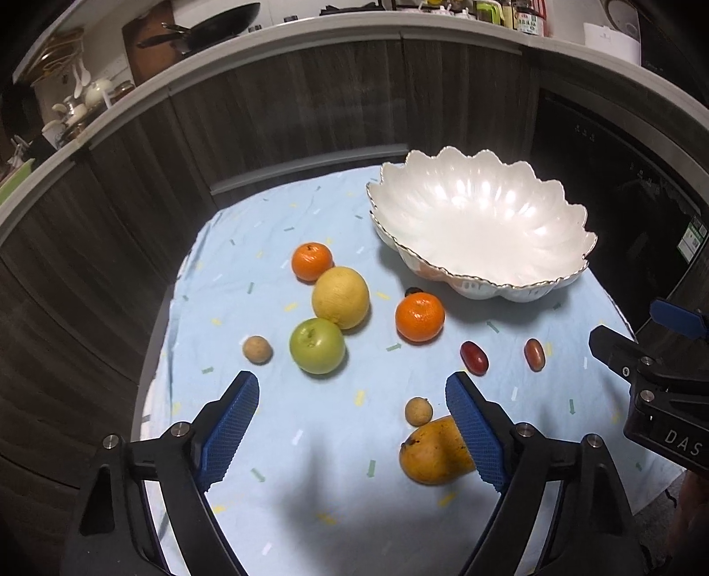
What's the depth to the bigger orange at pixel column 419, row 313?
[a] 7.4 cm
[b] 13.1 cm
[c] 41.4 cm
[d] 23.3 cm
Answer: d
Does the bigger orange at pixel column 419, row 313 measure less than 8 cm from side to side?
[a] No
[b] Yes
Answer: b
So which is further, the light-blue cloth or the white scalloped bowl?
[a] the light-blue cloth
[b] the white scalloped bowl
Answer: b
